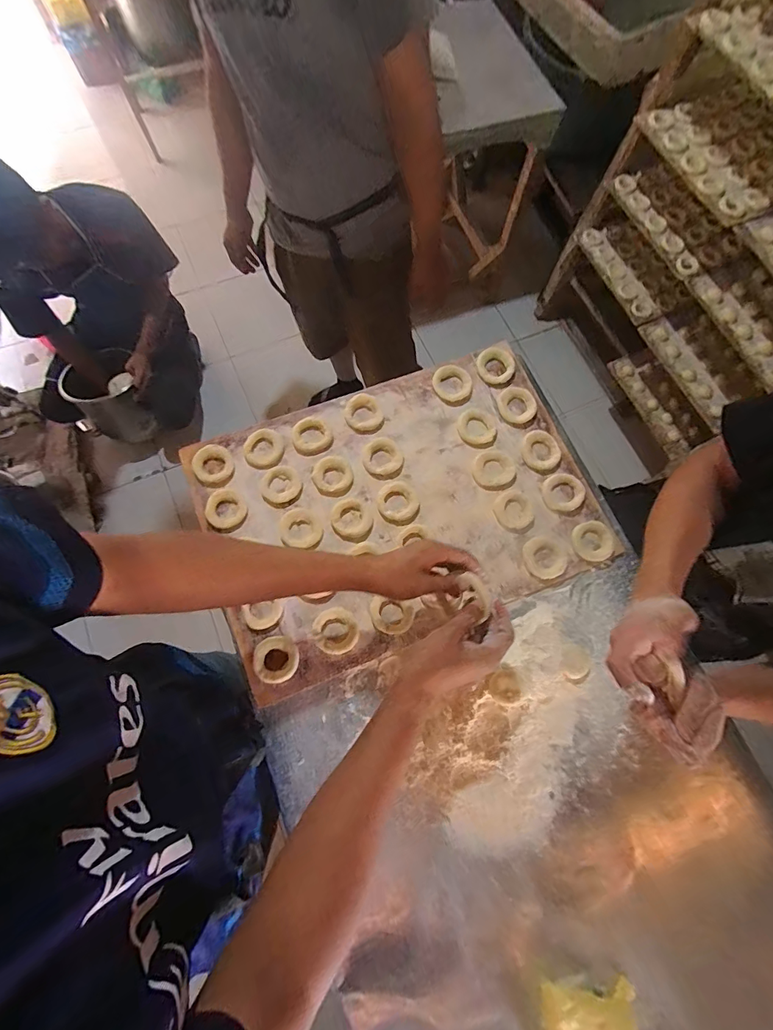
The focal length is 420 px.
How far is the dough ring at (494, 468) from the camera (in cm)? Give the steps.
Edge pixels: (472, 471), (516, 471)
True size ≈ 7.4 cm
Apparent size = 516 - 472 = 44 px
Depth = focal length × true size / apparent size = 420 × 7.4 / 44 = 70.6 cm
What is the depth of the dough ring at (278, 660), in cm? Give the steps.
Edge pixels: (276, 636), (276, 685)
True size ≈ 7.1 cm
Apparent size = 685 - 636 = 49 px
Depth = focal length × true size / apparent size = 420 × 7.1 / 49 = 60.9 cm
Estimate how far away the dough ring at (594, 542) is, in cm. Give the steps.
Edge pixels: (571, 542), (616, 542)
True size ≈ 7.1 cm
Apparent size = 616 - 571 = 45 px
Depth = focal length × true size / apparent size = 420 × 7.1 / 45 = 66.3 cm
